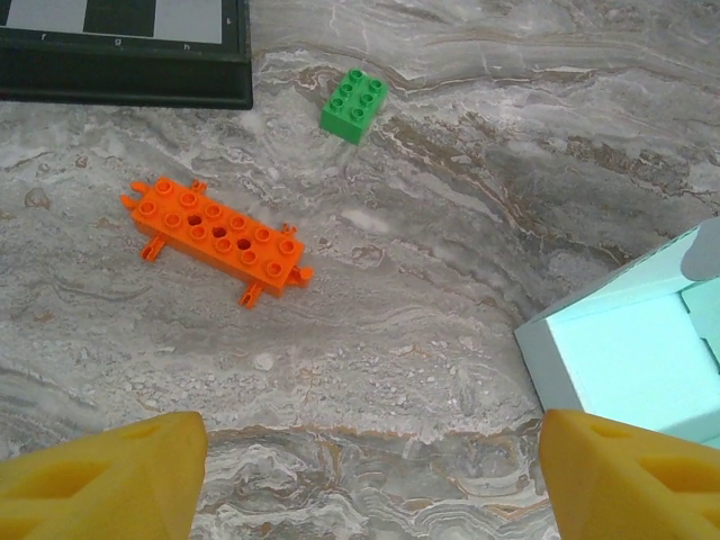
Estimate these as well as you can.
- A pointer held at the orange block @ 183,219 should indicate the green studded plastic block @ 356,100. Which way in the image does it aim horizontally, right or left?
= right
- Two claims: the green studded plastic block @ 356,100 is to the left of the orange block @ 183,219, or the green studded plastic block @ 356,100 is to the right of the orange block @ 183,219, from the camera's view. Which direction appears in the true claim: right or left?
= right
